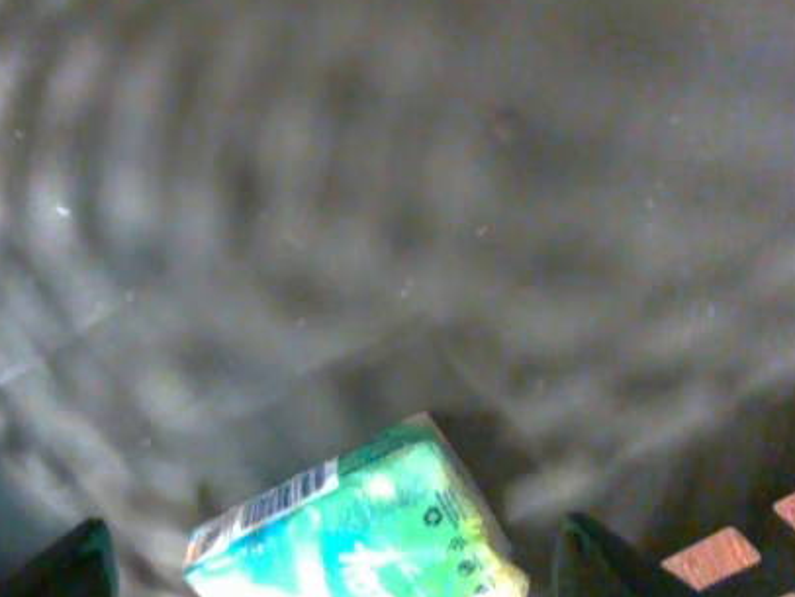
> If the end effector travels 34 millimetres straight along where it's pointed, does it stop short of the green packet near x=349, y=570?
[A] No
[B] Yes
B
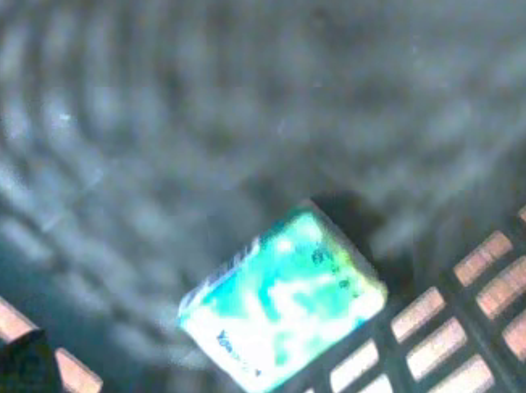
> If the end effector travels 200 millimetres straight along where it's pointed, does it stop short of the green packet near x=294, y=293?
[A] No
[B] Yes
A
